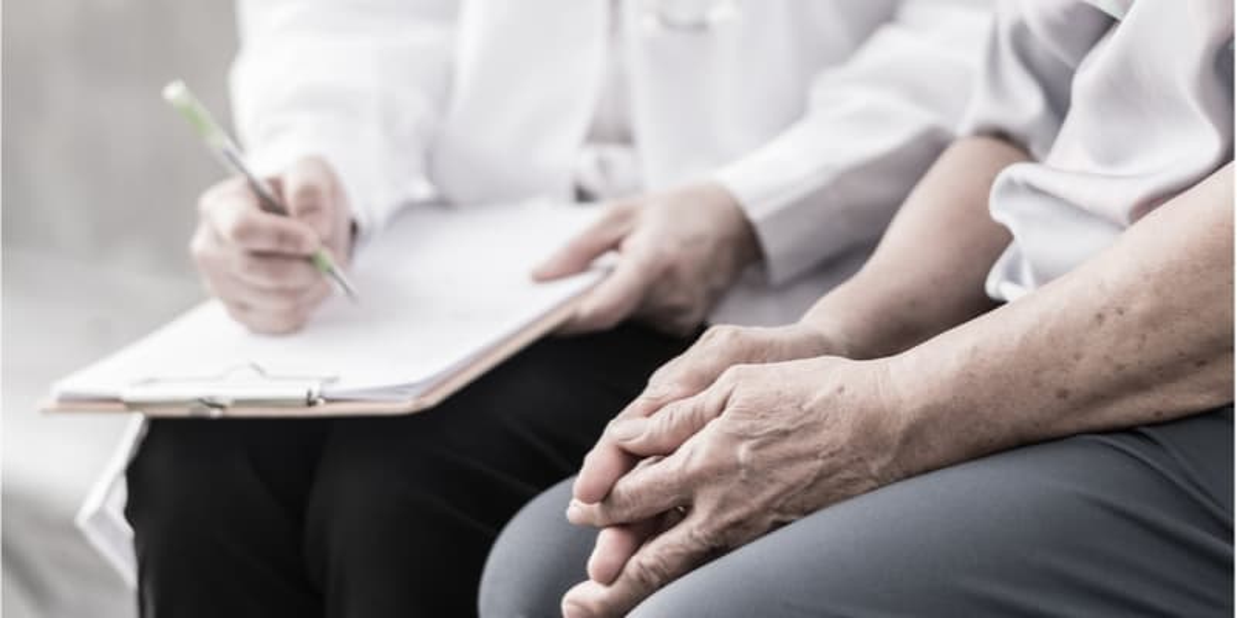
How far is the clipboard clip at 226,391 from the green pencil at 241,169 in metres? Close to 0.14 metres.
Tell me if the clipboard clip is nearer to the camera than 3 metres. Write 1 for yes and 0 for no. 1
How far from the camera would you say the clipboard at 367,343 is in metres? About 1.26 metres from the camera.
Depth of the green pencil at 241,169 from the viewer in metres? The camera is 1.31 metres from the green pencil at 241,169.
